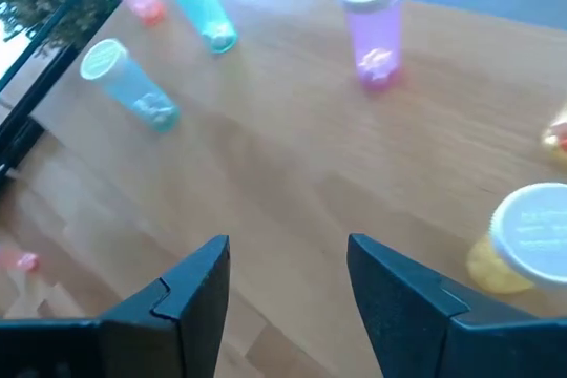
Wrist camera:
Counting only the direction the gripper points, the pink bottle at (373, 15) is ahead of the jaw tips by 0.061 m.
With respect to the fingers, the pink bottle at (373, 15) is located on the right.
Aiming the end effector at the pink bottle at (373, 15) requires, in the camera image, a move up.
